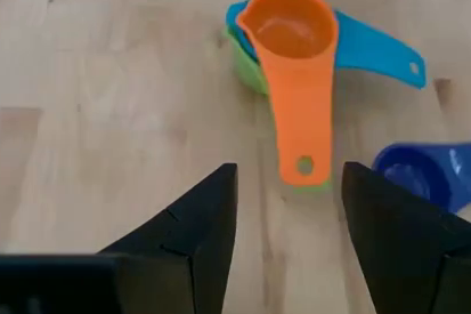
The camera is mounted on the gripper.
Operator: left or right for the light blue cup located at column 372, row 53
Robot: right
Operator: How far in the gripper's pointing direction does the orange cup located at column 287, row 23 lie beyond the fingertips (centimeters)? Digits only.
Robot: 16.2
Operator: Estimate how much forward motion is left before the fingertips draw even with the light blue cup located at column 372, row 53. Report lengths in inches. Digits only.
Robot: 5.7
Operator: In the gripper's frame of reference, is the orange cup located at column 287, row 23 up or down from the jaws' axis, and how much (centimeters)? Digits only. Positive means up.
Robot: 3.1
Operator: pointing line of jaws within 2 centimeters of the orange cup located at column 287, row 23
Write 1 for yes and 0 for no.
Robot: 0
